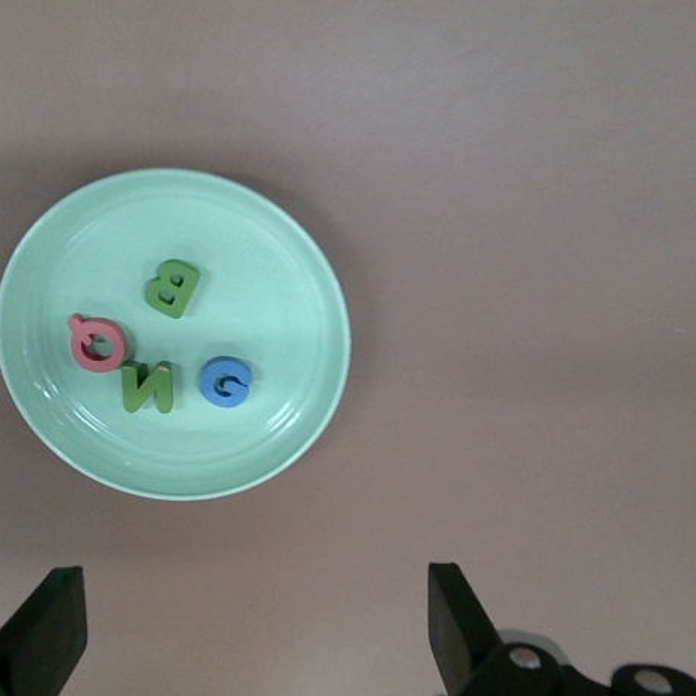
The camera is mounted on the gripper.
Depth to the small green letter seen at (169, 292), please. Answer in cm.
33.7 cm
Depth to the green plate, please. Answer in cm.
34.3 cm
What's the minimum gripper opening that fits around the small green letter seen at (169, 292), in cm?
2.2 cm
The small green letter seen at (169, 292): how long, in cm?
3.1 cm
